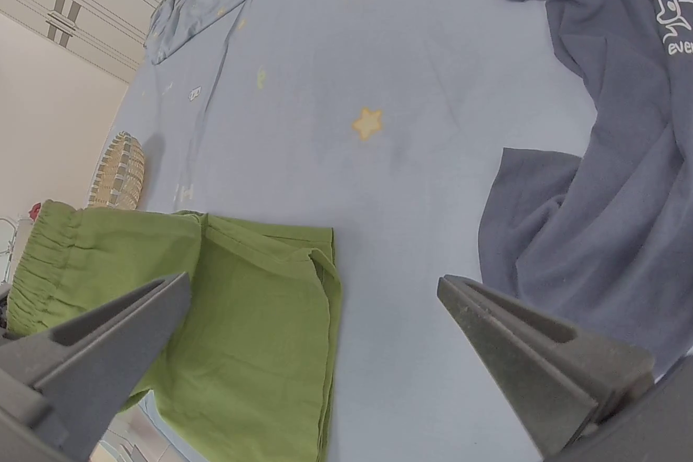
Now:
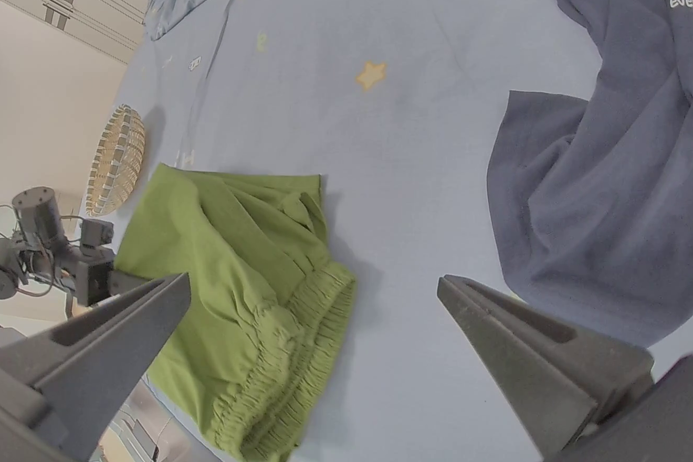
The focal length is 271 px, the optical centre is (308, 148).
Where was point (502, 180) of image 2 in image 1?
[492, 239]
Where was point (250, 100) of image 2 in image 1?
[249, 139]
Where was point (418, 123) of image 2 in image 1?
[413, 176]
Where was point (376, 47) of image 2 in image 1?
[373, 94]
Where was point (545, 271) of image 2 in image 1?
hidden
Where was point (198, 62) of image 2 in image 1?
[198, 93]
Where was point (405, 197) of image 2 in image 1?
[399, 250]
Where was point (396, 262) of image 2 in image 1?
[389, 313]
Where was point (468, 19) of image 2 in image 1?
[465, 68]
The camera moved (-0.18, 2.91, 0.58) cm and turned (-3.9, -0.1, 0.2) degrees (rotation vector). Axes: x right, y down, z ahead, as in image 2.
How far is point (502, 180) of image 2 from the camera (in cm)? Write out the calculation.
Match in image 1: (492, 239)
Lens distortion: too large to triangulate
Estimated depth ≈ 15.4 cm
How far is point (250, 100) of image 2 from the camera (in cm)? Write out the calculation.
Match in image 1: (249, 139)
Lens distortion: small
With the camera's turn undone = (249, 139) rotated by (3.9, 0.1, -0.2) degrees = (249, 121)
Parallax in y = 121 - 100 = 21 px
Pixels from centre = 121 - 148 = -27 px
Depth = (focal length * move down - pixels from centre * move ahead) / parallax = (271 * 2.91 - (-27) * 0.58) / 21 = (788.61 - (-15.66)) / 21 = 804.27 / 21 = 38.3 cm
